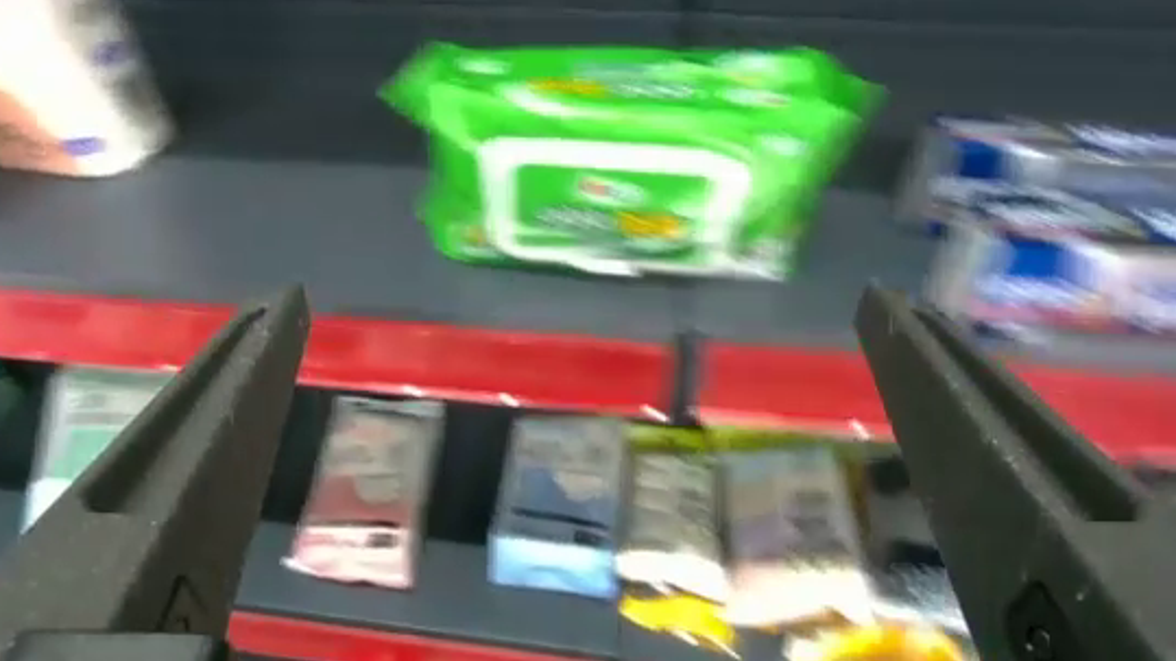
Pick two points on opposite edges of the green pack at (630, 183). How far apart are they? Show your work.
Actual size ~ 10.9 cm
Endpoints: (629, 275), (633, 48)
Size in the image = sqrt((633 - 629)**2 + (275 - 48)**2) = 227 px
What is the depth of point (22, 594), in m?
0.068
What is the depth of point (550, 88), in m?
0.325
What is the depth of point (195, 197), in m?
0.444
